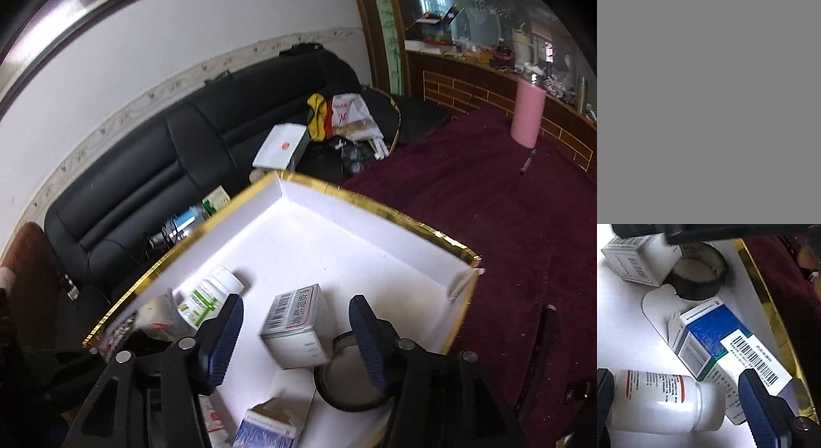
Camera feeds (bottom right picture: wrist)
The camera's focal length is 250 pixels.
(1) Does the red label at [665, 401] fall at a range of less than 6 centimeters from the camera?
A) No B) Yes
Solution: A
